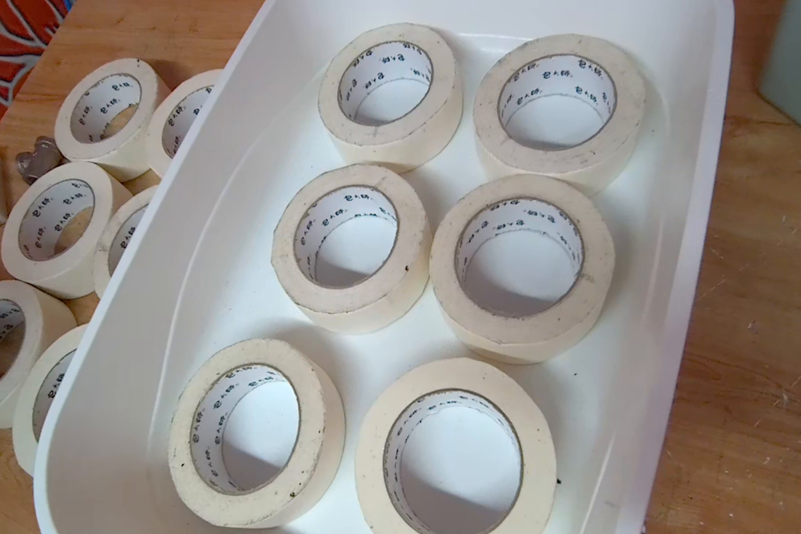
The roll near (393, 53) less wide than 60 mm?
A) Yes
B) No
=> B
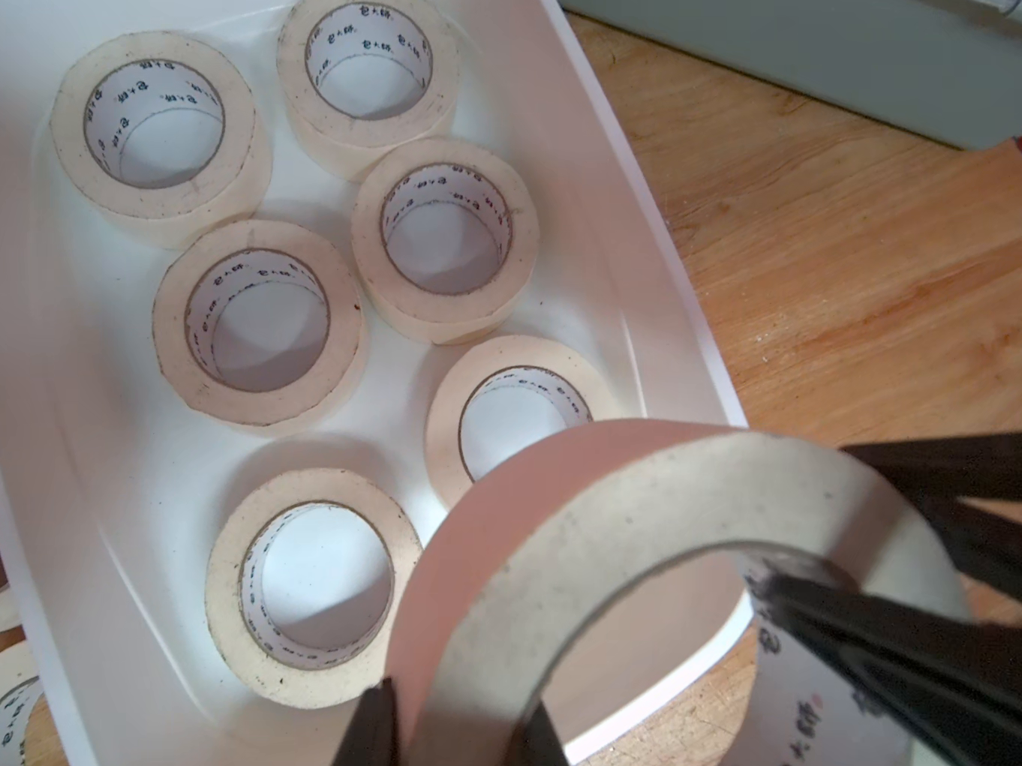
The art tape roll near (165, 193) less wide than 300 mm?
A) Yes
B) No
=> A
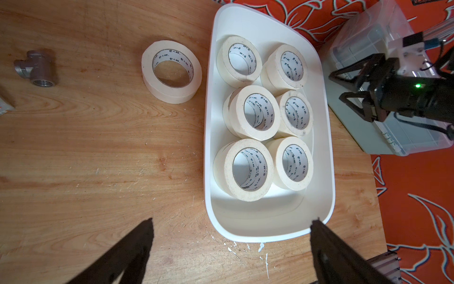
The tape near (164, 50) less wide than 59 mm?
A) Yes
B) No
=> B
